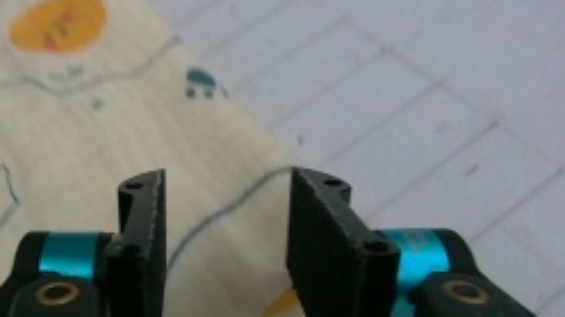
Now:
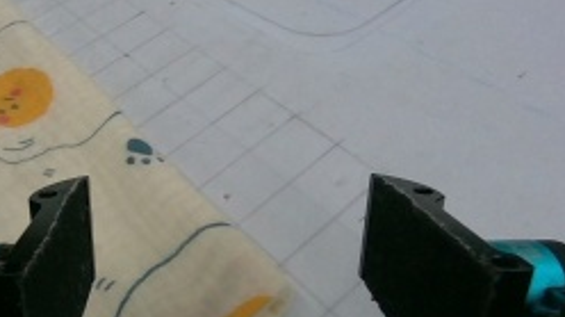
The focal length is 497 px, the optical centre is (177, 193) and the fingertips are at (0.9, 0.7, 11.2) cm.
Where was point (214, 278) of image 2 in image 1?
[284, 233]
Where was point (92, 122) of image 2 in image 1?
[147, 49]
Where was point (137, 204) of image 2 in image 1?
[197, 142]
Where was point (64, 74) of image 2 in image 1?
out of view
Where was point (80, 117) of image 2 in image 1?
[135, 44]
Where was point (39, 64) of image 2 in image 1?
out of view
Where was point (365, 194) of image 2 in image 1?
[470, 144]
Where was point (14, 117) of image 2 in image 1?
[63, 43]
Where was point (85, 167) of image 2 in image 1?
[138, 100]
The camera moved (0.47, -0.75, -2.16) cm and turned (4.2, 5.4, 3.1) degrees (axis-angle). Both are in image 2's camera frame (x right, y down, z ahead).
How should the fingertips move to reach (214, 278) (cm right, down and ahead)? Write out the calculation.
Same point in image 1: (284, 233)
Lens distortion: small
Without the rotation = (284, 233) rotated by (-4.2, -5.4, -3.1) degrees = (239, 264)
Disparity in x = 239 − 214 = 25 px
Pixels from centre = 239 − 177 = 62 px
Depth = (focal length × move right − pixels from centre × move ahead) ÷ disparity = (497 × 0.47 − 62 × (-2.16)) ÷ 25 = (233.59 − (-133.92)) ÷ 25 = 367.51 ÷ 25 = 14.7 cm
Right of the camera = (x − centre x) × depth ÷ focal length = (214 − 177) × 14.7 ÷ 497 = 1.1 cm
Down from the camera = (y − centre y) × depth ÷ focal length = (278 − 193) × 14.7 ÷ 497 = 2.5 cm
From the fingertips = (right, down, depth) − fingertips = (1.1, 2.5, 14.7) − (0.9, 0.7, 11.2) = (0.2, 1.8, 3.5) cm
Between the fingers? no
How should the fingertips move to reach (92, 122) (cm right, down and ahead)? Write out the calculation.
Same point in image 1: (147, 49)
Lens distortion: small
Without the rotation = (147, 49) rotated by (-4.2, -5.4, -3.1) degrees = (94, 89)
Disparity in y = 89 − 122 = -33 px
Pixels from centre = 89 − 193 = -104 px
Depth = (focal length × move down − pixels from centre × move ahead) ÷ disparity = (497 × (-0.75) − (-104) × (-2.16)) ÷ (-33) = (-372.75 − 224.64) ÷ (-33) = -597.39 ÷ (-33) = 18.1 cm
Right of the camera = (x − centre x) × depth ÷ focal length = (92 − 177) × 18.1 ÷ 497 = -3.1 cm
Down from the camera = (y − centre y) × depth ÷ focal length = (122 − 193) × 18.1 ÷ 497 = -2.6 cm
From the fingertips = (right, down, depth) − fingertips = (-3.1, -2.6, 18.1) − (0.9, 0.7, 11.2) = (-4.0, -3.3, 6.9) cm
Between the fingers? no
